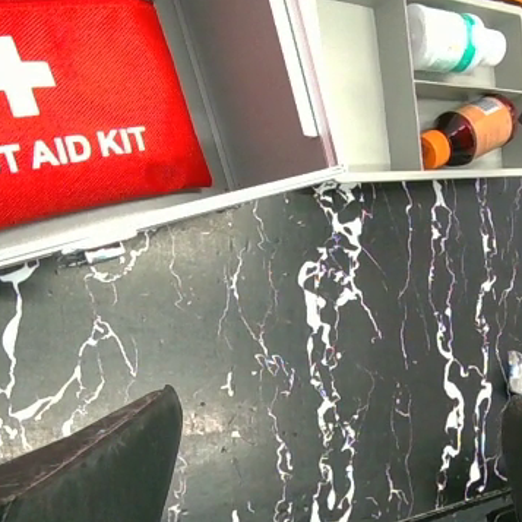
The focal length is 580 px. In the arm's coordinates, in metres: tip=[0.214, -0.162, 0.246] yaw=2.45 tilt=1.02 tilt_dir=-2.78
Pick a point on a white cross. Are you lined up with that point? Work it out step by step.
White cross: at (12, 76)
Where the gripper would land if it went straight down: (96, 353)
Error right in the picture ~ -0.047 m
Error up in the picture ~ 0.135 m
Picture right, in the arm's axes = (cos(yaw), sin(yaw)) = (cos(2.45), sin(2.45)) = (-0.770, 0.638)
Picture up, in the arm's axes = (-sin(yaw), cos(yaw)) = (-0.638, -0.770)
Move = error right * picture right + error up * picture up = -0.047 * (-0.770, 0.638) + 0.135 * (-0.638, -0.770) = (-0.050, -0.134) m
New position = tip + move = (0.214, -0.162) + (-0.050, -0.134) = (0.164, -0.296) m
Length of the move = sqrt((-0.050)**2 + (-0.134)**2) = 0.143 m
Lined up (within 0.02 m)? 0.143 >= 0.02, so no
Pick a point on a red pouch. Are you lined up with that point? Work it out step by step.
Red pouch: at (38, 106)
Where the gripper would land if it went straight down: (96, 353)
Error right in the picture ~ -0.036 m
Error up in the picture ~ 0.123 m
Picture right, in the arm's axes = (cos(yaw), sin(yaw)) = (cos(2.45), sin(2.45)) = (-0.770, 0.638)
Picture up, in the arm's axes = (-sin(yaw), cos(yaw)) = (-0.638, -0.770)
Move = error right * picture right + error up * picture up = -0.036 * (-0.770, 0.638) + 0.123 * (-0.638, -0.770) = (-0.051, -0.118) m
New position = tip + move = (0.214, -0.162) + (-0.051, -0.118) = (0.163, -0.280) m
Length of the move = sqrt((-0.051)**2 + (-0.118)**2) = 0.129 m
Lined up (within 0.02 m)? 0.129 >= 0.02, so no
